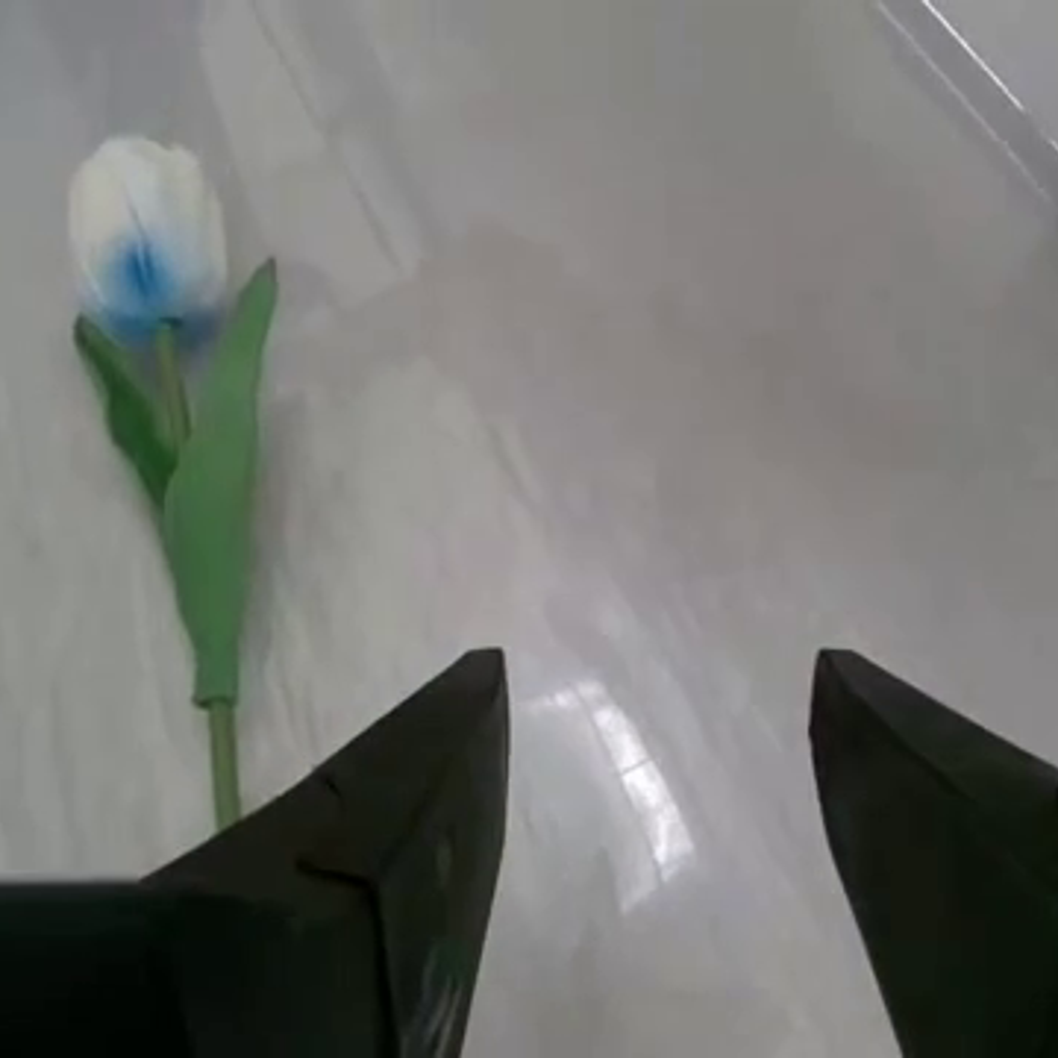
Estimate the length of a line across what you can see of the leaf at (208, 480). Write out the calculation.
True size ≈ 1.7 cm
Edges: (170, 476), (252, 485)
Size in pixels = sqrt((252 - 170)^2 + (485 - 476)^2) = 82 px
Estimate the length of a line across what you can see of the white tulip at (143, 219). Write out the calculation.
True size ≈ 4.5 cm
Edges: (129, 139), (162, 324)
Size in pixels = sqrt((162 - 129)^2 + (324 - 139)^2) = 188 px
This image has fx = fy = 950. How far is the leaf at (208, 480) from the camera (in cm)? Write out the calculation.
Distance from the camera = focal length * true size / size in pixels = 950 * 1.7 / 82 = 19.7 cm
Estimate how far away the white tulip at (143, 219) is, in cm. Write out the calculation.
Distance from the camera = focal length * true size / size in pixels = 950 * 4.5 / 188 = 22.7 cm
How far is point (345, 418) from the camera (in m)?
0.24
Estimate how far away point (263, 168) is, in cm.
26.9
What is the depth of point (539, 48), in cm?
29.9
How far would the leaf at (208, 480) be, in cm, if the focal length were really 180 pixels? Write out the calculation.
Distance from the camera = focal length * true size / size in pixels = 180 * 1.7 / 82 = 3.7 cm
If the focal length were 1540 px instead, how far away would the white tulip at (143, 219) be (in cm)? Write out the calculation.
Distance from the camera = focal length * true size / size in pixels = 1540 * 4.5 / 188 = 36.9 cm
